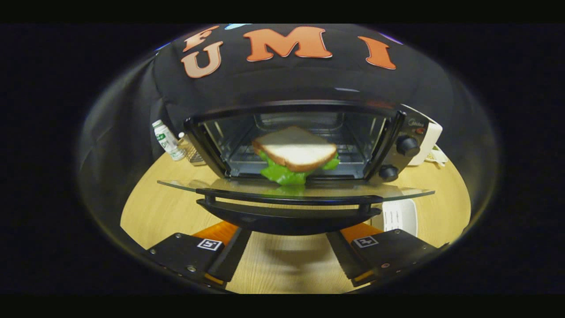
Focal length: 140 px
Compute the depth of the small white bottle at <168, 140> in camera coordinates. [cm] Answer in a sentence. The range from the camera to the small white bottle at <168, 140> is 35.1 centimetres.
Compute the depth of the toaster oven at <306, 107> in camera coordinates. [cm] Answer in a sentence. The range from the camera to the toaster oven at <306, 107> is 14.8 centimetres.
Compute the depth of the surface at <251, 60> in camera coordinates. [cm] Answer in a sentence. The range from the camera to the surface at <251, 60> is 44.0 centimetres.
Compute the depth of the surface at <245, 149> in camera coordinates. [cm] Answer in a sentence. The range from the camera to the surface at <245, 149> is 33.5 centimetres.
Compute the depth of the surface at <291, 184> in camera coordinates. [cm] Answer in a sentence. The range from the camera to the surface at <291, 184> is 20.9 centimetres.
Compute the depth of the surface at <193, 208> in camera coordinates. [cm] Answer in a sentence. The range from the camera to the surface at <193, 208> is 27.4 centimetres.
